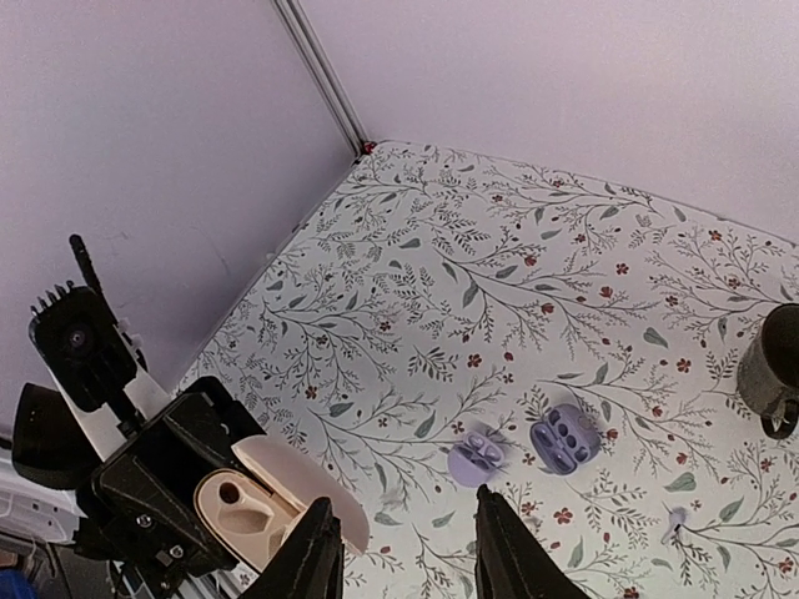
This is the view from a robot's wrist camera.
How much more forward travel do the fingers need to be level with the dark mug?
15.4 cm
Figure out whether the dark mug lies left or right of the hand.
right
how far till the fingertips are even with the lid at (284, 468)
2.1 cm
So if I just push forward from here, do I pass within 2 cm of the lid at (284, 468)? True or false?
false
